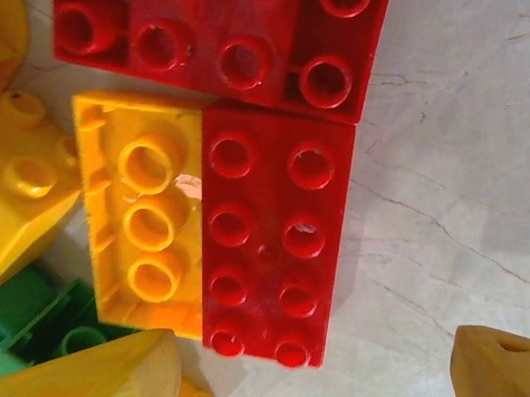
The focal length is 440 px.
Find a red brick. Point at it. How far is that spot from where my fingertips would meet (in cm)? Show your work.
Where the fingertips would meet: pixel (314, 351), depth ≈ 9.3 cm
Red brick: pixel (273, 241), depth ≈ 9.6 cm
Forward = object depth - fingertip depth = 9.6 - 9.3 = 0.3 cm
Right of the fingertips ≈ -0.9 cm
Down from the fingertips ≈ -2.3 cm
Straight-line distance = sqrt(forward^2 + right^2 + down^2) = sqrt(0.3^2 + (-0.9)^2 + (-2.3)^2) = 2.5 cm
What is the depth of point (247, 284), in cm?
10.0
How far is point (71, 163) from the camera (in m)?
0.105
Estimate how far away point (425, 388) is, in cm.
13.3
